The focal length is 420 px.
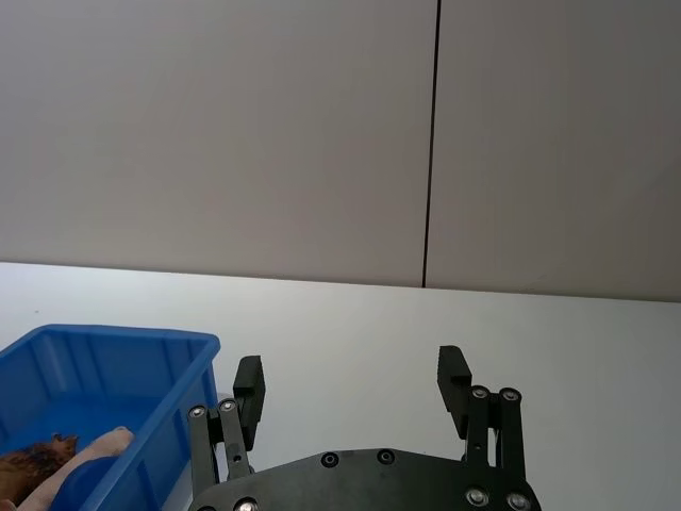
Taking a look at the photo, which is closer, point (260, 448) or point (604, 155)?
point (260, 448)

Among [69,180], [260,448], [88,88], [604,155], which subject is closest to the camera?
[260,448]

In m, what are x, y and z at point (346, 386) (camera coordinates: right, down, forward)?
(0.007, 0.126, 0.404)

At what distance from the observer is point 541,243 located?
1.764 feet

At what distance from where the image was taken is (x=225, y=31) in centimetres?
51.1

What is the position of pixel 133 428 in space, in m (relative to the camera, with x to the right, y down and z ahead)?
(-0.176, 0.148, 0.356)

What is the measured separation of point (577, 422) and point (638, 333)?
0.612 feet

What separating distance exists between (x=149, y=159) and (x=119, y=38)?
0.506 ft

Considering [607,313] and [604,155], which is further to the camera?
[607,313]

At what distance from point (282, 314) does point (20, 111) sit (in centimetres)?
48.0

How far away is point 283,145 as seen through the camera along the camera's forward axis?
55.3cm

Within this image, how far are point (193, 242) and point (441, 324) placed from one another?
1.256ft

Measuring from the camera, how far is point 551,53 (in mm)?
452

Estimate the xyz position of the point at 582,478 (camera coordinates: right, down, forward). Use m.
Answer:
(0.179, 0.164, 0.306)

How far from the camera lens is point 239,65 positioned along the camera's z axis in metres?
0.52

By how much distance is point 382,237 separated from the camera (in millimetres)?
579

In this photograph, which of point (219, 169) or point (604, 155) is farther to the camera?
point (219, 169)

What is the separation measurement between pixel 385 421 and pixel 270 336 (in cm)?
18.0

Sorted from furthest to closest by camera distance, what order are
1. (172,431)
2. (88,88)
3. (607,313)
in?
(88,88)
(607,313)
(172,431)

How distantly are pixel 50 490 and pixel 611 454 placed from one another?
400 mm

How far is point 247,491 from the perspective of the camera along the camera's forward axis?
10.5cm

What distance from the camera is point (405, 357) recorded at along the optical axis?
0.45m

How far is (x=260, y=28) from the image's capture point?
1.648 feet
